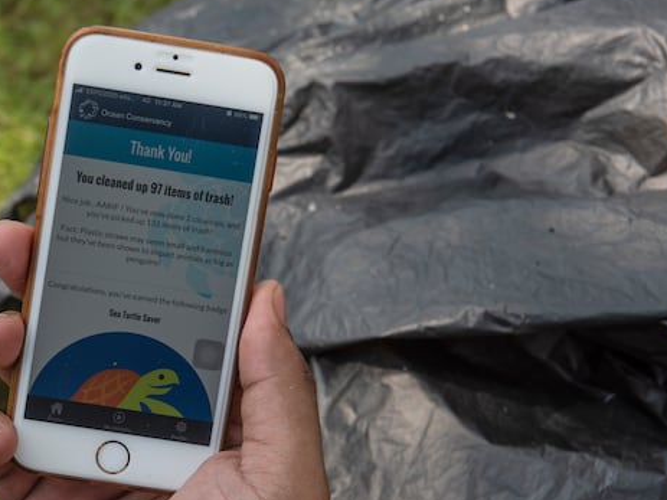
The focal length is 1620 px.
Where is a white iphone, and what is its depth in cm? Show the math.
Location: (143, 257)
Edge pixels: (108, 481), (177, 41)
Span in pixels = sqrt((177 - 108)**2 + (481 - 41)**2) = 445 px
Physical span ~ 13.7 cm
Depth = focal length * physical span / span in pixels = 1620 * 13.7 / 445 = 49.9 cm
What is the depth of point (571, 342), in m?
0.508
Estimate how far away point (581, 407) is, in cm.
50.8
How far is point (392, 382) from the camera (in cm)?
51.4
